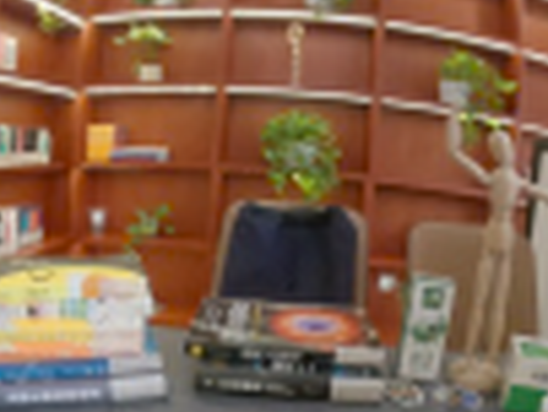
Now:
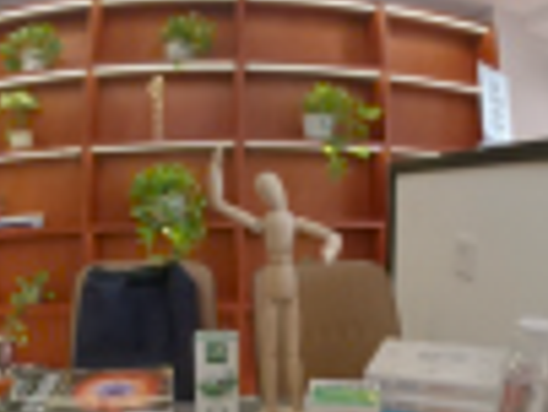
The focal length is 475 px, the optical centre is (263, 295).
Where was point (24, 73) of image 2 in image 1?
[156, 8]
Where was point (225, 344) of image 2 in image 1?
[442, 290]
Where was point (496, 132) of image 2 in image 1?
out of view
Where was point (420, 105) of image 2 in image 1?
out of view
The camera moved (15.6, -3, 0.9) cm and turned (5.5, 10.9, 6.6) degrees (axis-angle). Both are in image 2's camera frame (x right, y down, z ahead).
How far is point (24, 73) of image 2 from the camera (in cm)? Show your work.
In image 1: (156, 8)
Lens distortion: too large to triangulate
Depth by eye ≈ 214.4 cm
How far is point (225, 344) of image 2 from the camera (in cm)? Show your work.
In image 1: (442, 290)
Lens distortion: too large to triangulate
Depth by eye ≈ 57.1 cm
